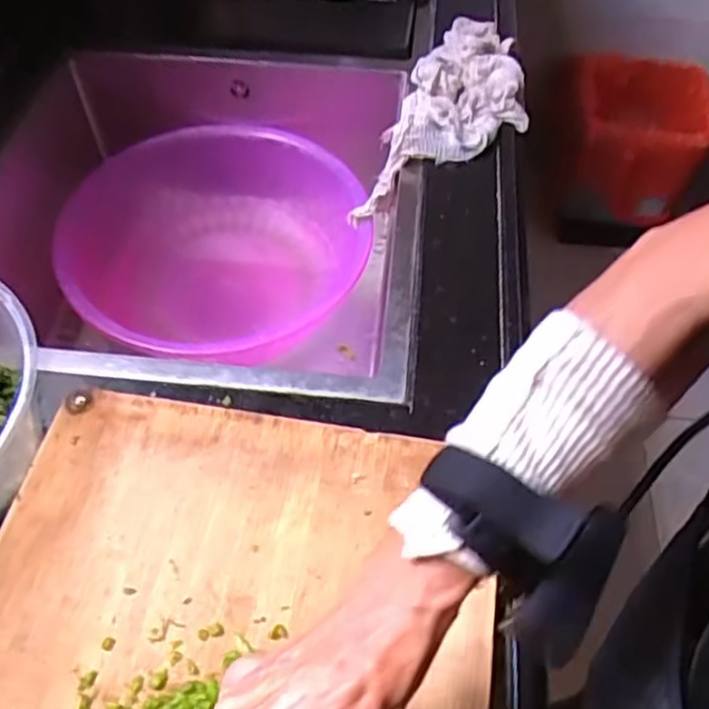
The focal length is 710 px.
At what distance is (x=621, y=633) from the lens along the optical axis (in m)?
0.432

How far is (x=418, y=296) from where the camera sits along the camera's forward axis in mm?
617

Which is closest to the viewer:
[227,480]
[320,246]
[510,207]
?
[227,480]

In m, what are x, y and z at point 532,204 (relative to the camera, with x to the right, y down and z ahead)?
(0.407, -0.343, 1.624)

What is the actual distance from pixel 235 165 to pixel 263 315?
20.0cm

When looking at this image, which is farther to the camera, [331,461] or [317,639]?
[331,461]

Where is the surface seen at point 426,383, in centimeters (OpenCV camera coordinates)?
(5.7, 2.3, 56.5)

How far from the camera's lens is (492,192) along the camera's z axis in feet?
2.297

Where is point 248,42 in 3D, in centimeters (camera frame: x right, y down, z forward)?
(-15.5, -45.7, 104.1)

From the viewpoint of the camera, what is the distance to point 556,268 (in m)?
1.773

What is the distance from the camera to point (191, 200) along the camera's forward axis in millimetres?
956

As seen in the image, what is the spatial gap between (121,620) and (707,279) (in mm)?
379

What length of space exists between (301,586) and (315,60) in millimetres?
618

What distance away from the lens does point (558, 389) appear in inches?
11.61

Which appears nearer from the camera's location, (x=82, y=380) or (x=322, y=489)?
(x=322, y=489)

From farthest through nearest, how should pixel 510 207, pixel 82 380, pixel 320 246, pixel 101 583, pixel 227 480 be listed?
pixel 320 246
pixel 510 207
pixel 82 380
pixel 227 480
pixel 101 583

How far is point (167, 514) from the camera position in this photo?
1.582ft

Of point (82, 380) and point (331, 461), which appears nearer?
point (331, 461)

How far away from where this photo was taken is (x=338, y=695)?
0.949 ft

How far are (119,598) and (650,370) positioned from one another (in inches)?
13.52

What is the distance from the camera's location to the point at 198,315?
0.901 m

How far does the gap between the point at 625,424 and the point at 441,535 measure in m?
0.090

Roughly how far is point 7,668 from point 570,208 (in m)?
1.501
